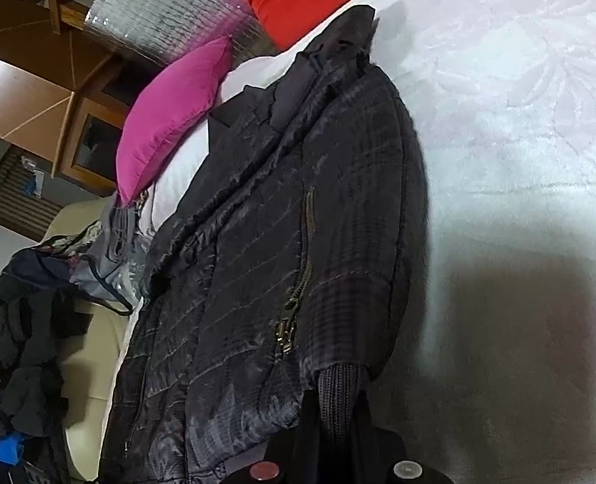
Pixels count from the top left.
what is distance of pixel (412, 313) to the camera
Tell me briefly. Looking through the camera, pixel (412, 313) is about 7.0 in away.
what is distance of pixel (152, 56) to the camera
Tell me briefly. Looking through the camera, pixel (152, 56) is about 39.8 in away.
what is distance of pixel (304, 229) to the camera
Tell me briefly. Looking through the camera, pixel (304, 229) is about 10.1 in away.
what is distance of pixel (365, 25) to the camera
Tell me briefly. Looking through the camera, pixel (365, 25) is about 14.6 in away.
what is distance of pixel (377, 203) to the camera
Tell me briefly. Looking through the camera, pixel (377, 203) is about 7.1 in away.
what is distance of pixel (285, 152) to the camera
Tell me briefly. Looking through the camera, pixel (285, 152) is about 13.9 in away.
